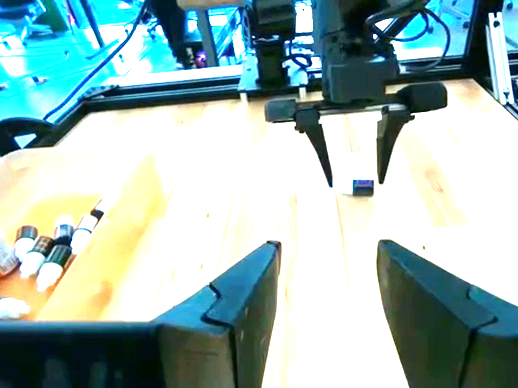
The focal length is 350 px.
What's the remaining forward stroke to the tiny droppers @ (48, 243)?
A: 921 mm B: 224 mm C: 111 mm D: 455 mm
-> B
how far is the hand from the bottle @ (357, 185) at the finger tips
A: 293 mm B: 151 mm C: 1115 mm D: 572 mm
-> A
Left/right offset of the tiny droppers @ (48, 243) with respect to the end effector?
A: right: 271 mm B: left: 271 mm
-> B
